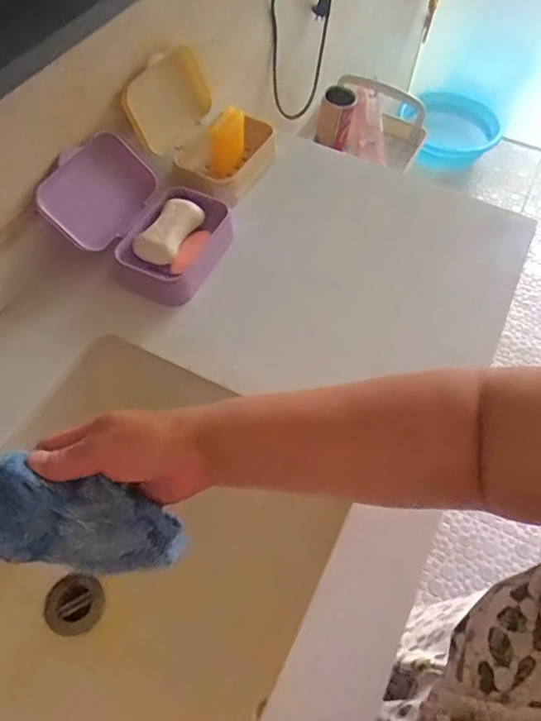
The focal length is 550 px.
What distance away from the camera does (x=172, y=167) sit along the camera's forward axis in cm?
63.0

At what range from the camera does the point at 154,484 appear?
357 mm

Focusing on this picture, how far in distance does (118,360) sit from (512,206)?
191.4cm

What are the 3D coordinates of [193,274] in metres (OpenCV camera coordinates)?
(-0.081, -0.090, 0.573)

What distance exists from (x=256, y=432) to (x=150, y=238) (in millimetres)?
300

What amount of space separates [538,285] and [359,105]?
93.9 centimetres

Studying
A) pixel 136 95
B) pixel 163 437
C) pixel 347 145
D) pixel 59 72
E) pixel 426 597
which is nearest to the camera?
pixel 163 437

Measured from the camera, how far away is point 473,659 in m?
0.260

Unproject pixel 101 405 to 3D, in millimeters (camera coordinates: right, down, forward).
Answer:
(-164, 44, 530)

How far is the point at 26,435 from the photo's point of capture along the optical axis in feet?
1.694

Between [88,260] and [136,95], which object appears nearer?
[88,260]

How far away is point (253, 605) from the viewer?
542 millimetres

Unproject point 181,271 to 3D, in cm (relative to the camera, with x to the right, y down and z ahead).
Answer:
(-9.3, -9.3, 57.4)

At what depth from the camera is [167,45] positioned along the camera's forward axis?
0.645m

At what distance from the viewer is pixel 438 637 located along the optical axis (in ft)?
1.620

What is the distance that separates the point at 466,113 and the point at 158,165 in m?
1.814

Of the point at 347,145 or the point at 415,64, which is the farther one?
the point at 415,64

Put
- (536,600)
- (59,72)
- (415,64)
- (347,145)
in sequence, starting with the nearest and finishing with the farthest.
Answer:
(536,600) → (59,72) → (347,145) → (415,64)

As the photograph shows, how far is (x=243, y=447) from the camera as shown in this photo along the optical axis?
35.0cm

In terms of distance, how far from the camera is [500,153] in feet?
6.407

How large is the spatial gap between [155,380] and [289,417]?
0.222 meters

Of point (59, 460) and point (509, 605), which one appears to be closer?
point (509, 605)

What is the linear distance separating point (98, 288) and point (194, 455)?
280 mm
